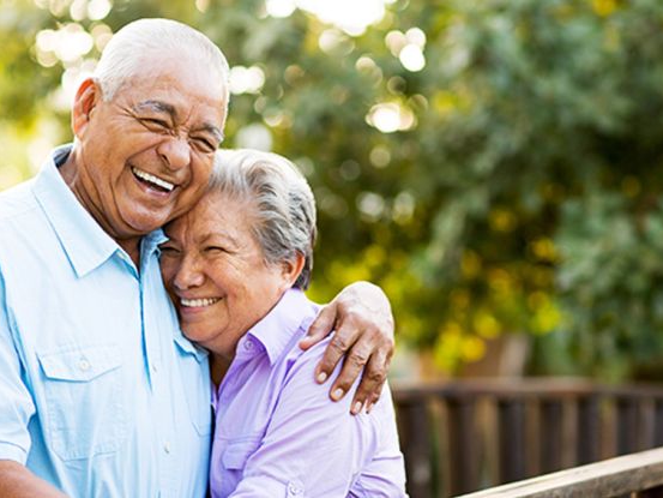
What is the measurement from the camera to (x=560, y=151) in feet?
20.0

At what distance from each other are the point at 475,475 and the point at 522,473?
0.26 m

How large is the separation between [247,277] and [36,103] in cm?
512

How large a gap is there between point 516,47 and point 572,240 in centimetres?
98

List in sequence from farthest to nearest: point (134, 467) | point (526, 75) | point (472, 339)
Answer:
point (472, 339), point (526, 75), point (134, 467)

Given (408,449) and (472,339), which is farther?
(472,339)

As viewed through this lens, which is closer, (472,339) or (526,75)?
(526,75)

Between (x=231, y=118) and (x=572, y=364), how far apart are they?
3.97 meters

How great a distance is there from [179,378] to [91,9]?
466cm

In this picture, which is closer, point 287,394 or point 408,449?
point 287,394

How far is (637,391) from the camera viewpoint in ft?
20.8

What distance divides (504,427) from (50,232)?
14.4 feet

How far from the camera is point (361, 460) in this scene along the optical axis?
2417 mm

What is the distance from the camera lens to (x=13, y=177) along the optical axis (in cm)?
2468

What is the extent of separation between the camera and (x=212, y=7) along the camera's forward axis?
6.43 m

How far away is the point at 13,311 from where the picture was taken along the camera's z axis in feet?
6.77

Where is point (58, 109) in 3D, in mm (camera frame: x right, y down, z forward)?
(-1669, -849, 7197)

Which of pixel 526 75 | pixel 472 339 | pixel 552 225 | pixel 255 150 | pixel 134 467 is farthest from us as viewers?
pixel 472 339

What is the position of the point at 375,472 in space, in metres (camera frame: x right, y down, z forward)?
(0.09, 0.47, 2.51)

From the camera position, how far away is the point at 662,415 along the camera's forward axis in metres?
6.25

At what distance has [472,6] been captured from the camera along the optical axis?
5.60m

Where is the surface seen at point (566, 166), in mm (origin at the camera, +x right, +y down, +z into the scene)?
(1257, -443, 6341)

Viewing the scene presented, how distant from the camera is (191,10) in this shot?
21.4 ft
